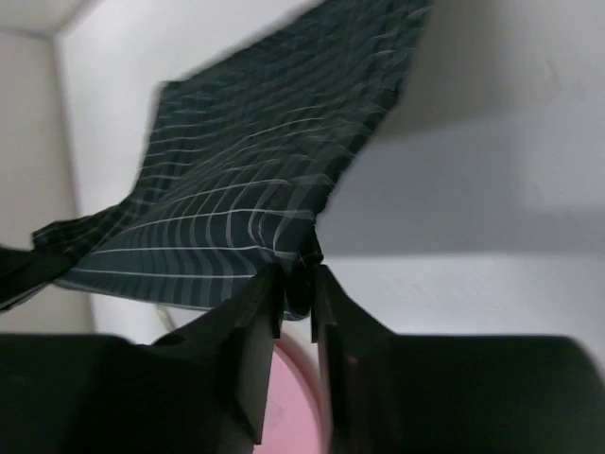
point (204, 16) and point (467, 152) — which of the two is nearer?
point (467, 152)

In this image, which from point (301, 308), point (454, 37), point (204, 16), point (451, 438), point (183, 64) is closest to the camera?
point (451, 438)

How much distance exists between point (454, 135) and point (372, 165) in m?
0.070

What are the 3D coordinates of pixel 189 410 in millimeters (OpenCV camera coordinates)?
(-17, 26, 50)

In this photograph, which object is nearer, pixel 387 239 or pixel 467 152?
pixel 467 152

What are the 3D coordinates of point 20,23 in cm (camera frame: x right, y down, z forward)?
(-53.8, -37.2, 68.2)

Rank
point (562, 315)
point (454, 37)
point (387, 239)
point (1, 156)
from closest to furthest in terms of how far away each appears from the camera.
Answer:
point (562, 315) < point (454, 37) < point (387, 239) < point (1, 156)

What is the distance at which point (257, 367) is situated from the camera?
0.089 meters

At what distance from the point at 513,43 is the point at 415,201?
0.124 m

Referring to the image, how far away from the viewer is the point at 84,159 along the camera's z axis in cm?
71.5

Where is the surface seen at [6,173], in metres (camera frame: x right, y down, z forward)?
(-0.564, -0.094, 0.678)

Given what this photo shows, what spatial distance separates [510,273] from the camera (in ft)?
0.844

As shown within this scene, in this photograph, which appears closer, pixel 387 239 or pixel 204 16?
pixel 387 239

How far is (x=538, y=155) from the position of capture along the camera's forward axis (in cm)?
23.9

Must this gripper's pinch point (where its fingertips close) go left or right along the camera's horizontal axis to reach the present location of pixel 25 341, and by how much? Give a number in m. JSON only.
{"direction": "left", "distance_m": 0.020}

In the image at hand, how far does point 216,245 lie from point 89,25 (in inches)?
26.11

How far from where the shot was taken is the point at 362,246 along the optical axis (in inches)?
12.93

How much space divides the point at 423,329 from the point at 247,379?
0.846ft

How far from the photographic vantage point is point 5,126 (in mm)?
678

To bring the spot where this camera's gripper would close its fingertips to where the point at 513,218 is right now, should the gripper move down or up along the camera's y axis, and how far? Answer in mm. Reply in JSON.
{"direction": "up", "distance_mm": 23}

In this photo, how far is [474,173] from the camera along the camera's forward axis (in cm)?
26.3

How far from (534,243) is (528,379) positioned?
252 mm

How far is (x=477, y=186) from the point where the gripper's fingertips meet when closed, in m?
0.174

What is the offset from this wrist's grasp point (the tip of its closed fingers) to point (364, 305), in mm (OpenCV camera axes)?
(54, 55, 188)

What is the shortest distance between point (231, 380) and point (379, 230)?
26.4cm

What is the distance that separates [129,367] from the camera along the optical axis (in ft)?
0.113

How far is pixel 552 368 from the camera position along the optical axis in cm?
3.2
